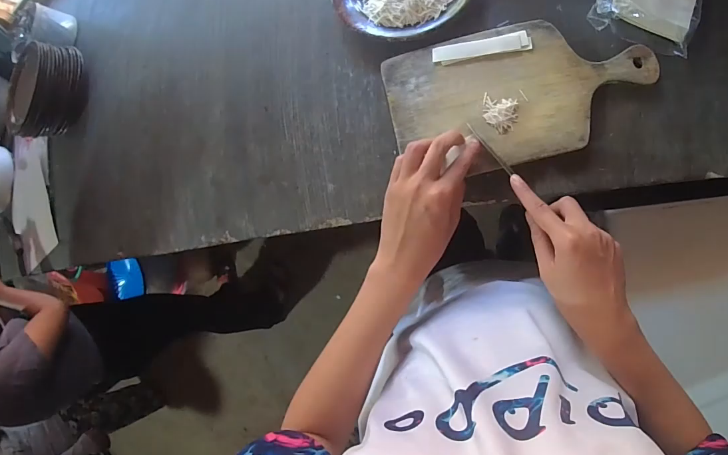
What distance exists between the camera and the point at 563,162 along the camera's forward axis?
417 mm

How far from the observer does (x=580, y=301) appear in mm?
321

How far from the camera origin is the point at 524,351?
13.03 inches

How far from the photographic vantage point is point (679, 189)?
0.41 metres

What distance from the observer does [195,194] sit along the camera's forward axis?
585 mm

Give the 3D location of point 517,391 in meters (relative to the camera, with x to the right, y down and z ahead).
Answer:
(0.116, 0.130, 0.286)

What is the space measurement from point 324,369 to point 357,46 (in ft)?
1.27

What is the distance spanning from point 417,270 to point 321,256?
3.982 feet

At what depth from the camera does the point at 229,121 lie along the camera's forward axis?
1.824ft

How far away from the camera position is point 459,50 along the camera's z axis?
1.394 feet

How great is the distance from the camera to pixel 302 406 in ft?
1.39

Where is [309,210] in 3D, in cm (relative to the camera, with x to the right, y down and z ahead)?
(-6.9, -2.2, 52.0)

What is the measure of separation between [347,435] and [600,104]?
478 millimetres

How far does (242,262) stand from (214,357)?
22.82 inches

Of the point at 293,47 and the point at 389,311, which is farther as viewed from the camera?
the point at 293,47

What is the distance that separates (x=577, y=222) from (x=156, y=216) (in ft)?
2.01

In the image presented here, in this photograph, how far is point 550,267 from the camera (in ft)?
1.15

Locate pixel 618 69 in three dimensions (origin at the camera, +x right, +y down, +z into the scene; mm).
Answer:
(277, -184, 370)

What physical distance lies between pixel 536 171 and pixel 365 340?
26.5 cm
